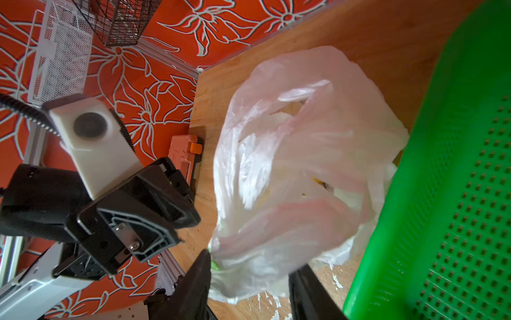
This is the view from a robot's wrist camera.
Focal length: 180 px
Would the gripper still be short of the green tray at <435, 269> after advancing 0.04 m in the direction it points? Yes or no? yes
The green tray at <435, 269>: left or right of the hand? right
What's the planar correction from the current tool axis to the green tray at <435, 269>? 0.213 m right; 0.114 m down
